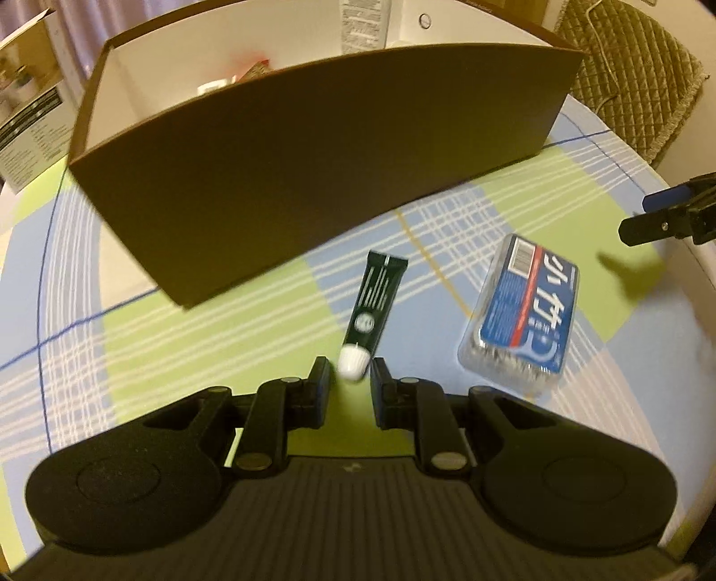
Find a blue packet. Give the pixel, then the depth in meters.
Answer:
[523, 313], 0.155 meters

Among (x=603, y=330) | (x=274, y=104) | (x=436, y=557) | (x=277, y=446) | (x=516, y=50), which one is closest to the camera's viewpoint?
(x=436, y=557)

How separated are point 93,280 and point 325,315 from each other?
0.580 ft

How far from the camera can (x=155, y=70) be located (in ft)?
0.774

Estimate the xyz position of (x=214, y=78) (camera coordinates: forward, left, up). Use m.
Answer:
(0.283, 0.146, 0.219)

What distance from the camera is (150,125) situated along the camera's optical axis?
91 mm

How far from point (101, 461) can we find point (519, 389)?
18.1cm

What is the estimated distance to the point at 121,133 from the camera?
8.6 centimetres

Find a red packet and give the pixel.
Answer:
[258,69]

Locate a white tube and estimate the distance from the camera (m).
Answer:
(365, 17), 0.183 m

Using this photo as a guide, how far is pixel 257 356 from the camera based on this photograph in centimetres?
17.4

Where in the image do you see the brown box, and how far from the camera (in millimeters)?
(313, 156), 147 millimeters

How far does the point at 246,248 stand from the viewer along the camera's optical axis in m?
0.174

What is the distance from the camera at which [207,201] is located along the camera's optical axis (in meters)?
0.134

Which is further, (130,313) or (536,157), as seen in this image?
(536,157)

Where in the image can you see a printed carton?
(27, 103)

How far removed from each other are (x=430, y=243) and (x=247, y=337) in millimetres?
128

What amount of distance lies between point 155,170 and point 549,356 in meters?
0.195

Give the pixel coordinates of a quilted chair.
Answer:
(635,67)

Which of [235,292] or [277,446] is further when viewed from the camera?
[235,292]

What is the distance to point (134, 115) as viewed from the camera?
0.243 meters

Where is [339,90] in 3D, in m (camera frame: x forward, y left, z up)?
(0.122, 0.005, 0.081)

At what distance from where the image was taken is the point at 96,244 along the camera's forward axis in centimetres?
20.7
